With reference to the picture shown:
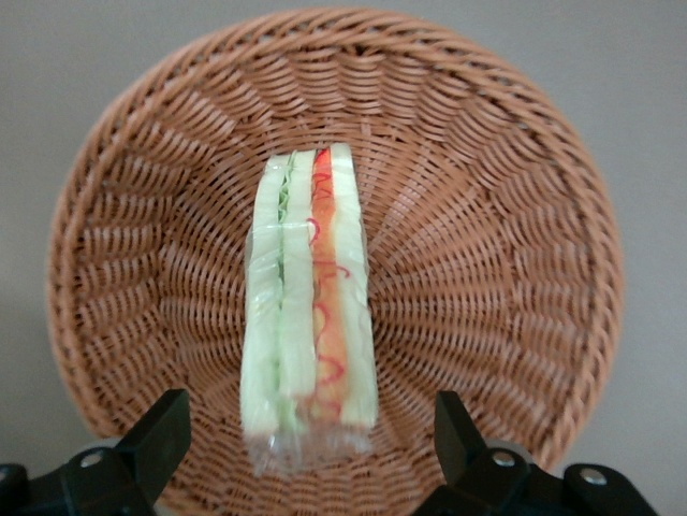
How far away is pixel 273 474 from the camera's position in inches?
10.53

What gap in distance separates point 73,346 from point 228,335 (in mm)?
82

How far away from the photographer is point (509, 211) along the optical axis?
235 millimetres

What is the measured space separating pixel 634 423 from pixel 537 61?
240mm

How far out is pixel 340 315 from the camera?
6.32 inches

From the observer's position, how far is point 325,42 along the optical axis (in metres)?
0.189

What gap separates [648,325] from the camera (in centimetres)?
26.3

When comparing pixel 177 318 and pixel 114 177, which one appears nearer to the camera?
pixel 114 177

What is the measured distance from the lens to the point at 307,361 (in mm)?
151

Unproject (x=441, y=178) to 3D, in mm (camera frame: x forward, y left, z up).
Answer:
(238, -54, 48)

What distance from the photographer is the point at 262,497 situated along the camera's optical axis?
10.16 inches

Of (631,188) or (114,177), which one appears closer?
(114,177)

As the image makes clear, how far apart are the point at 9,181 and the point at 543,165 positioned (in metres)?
0.310

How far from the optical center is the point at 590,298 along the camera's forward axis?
21.1cm

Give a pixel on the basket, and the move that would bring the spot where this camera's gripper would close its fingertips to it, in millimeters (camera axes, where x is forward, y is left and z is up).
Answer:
(516, 215), offset (69, -107, 79)

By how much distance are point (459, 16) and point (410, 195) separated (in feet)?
0.333

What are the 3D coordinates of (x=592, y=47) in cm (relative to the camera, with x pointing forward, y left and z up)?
(23.0, -13.7, 12.0)
